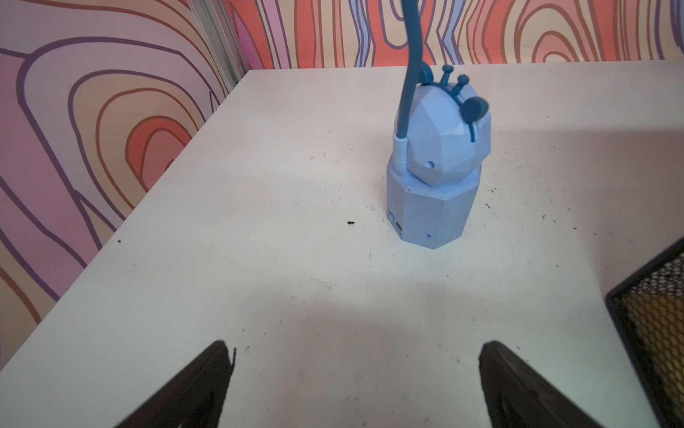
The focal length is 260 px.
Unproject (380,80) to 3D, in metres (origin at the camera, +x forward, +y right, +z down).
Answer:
(0.346, 0.052, -0.169)

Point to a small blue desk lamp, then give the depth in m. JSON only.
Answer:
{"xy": [435, 181], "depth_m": 0.141}

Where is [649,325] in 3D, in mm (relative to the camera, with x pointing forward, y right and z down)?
(128, 159, 54)

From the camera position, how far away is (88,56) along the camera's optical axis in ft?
0.820

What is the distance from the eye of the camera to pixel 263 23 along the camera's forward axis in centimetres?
39.4

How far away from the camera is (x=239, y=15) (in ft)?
1.290

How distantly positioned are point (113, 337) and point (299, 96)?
297mm

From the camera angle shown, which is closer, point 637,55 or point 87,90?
point 87,90

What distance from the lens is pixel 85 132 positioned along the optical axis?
25.6 centimetres

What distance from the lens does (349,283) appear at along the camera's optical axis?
18.3 cm

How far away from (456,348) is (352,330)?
6.1cm

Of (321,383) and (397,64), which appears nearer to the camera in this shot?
(321,383)

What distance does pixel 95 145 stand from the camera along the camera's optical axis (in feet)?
0.864

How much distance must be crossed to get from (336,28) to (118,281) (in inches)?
15.04

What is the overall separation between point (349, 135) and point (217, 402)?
24.1 centimetres

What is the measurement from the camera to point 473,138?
0.416 ft

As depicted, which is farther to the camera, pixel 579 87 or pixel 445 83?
pixel 579 87

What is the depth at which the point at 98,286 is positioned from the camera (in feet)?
0.703
